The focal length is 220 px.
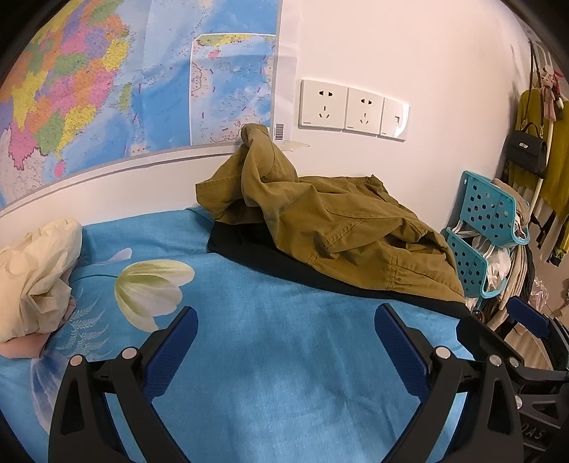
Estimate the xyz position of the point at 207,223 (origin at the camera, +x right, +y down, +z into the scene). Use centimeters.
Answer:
(-14.7, -3.7, 39.7)

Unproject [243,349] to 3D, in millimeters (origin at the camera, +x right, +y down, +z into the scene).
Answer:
(-49, 126, 233)

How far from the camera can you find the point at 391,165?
0.458 m

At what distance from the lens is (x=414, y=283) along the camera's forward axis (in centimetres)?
25.8

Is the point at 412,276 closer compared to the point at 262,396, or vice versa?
the point at 262,396

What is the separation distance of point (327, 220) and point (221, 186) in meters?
0.155

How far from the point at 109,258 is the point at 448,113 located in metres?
0.916

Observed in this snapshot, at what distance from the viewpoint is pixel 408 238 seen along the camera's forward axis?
263 mm

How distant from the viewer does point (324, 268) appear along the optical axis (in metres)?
0.290

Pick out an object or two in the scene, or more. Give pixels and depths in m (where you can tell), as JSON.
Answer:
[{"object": "blue bed sheet", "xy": [270, 356], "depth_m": 0.231}, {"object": "black garment", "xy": [263, 256], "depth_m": 0.327}, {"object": "olive-brown jacket", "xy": [331, 228], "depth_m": 0.279}, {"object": "map", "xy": [125, 89]}]

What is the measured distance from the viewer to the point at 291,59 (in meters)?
0.296

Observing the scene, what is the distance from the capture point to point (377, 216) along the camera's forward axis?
270 mm

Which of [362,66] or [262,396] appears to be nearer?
[262,396]

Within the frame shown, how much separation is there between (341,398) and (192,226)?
0.375 m

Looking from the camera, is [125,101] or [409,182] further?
[409,182]

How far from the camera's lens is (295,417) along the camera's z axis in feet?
0.557

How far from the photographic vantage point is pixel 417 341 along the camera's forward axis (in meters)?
0.070

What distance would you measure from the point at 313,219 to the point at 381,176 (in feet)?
0.962
